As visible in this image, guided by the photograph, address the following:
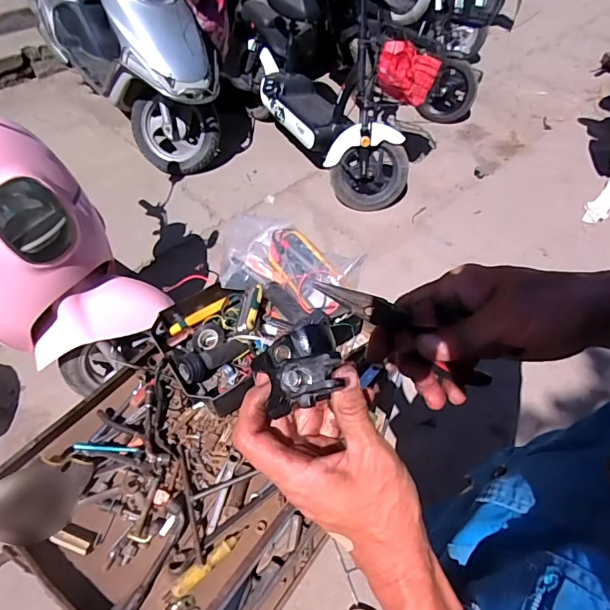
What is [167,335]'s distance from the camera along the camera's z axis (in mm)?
796

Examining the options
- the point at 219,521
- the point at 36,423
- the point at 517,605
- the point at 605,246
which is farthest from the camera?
the point at 605,246

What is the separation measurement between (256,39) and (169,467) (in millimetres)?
2016

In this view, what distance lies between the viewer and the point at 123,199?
77.83 inches

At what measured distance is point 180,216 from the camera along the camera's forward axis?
2001mm

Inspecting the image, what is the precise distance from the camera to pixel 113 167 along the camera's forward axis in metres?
2.059

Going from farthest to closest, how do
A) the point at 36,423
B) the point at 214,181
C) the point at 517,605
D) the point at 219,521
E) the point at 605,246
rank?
the point at 214,181 > the point at 605,246 > the point at 36,423 > the point at 219,521 > the point at 517,605

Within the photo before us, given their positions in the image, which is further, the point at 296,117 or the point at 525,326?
the point at 296,117

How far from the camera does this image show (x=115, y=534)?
2.177 feet

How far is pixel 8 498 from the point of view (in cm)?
65.1

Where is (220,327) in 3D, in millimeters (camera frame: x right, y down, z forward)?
(-154, 41, 826)

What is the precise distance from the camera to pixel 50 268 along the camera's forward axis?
1078 mm

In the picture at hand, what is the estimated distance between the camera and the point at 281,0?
72.53 inches

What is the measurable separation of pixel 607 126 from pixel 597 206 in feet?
2.132

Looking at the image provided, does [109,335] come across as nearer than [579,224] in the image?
Yes

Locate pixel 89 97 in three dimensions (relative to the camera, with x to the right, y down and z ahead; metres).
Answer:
(-1.117, -1.076, 2.348)

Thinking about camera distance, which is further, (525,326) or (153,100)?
(153,100)

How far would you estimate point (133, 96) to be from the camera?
1.954 meters

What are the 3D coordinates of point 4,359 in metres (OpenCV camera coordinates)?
(-1.055, 0.190, 1.590)

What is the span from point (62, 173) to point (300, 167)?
1259 mm

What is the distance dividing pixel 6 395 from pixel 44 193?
0.828 m

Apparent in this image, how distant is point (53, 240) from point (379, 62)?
1.331 m

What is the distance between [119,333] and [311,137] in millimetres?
1188
